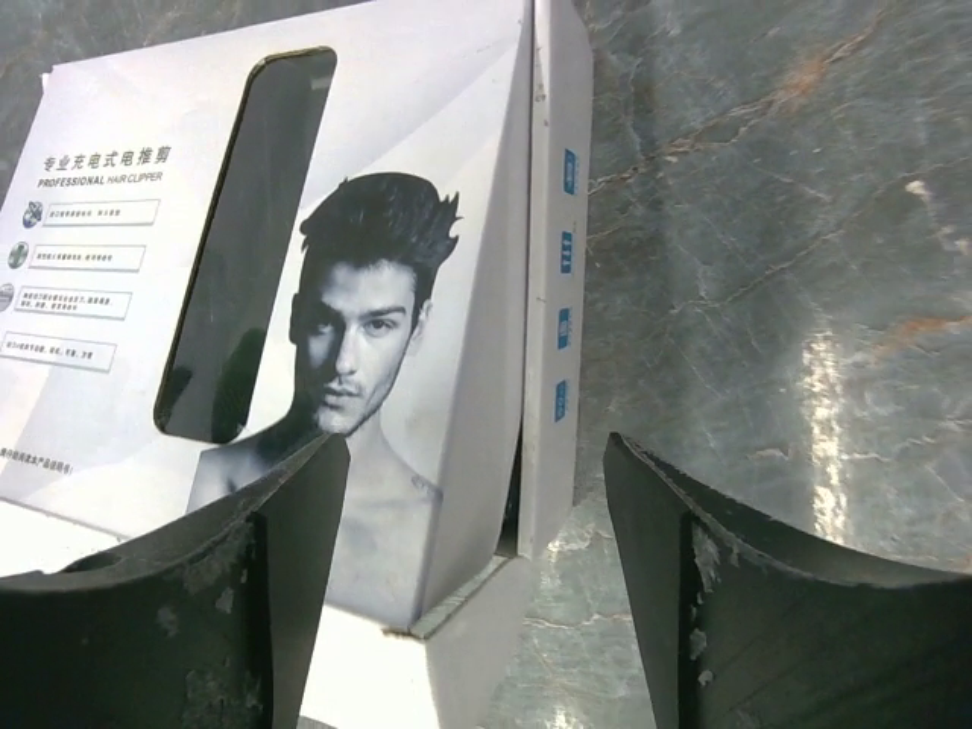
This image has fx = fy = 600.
What's the along-axis gap between the gripper tips and the white box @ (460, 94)?
Close to 11.1 cm.
left/right distance from the fingertips to the white box
Around 0.5 cm to the left.
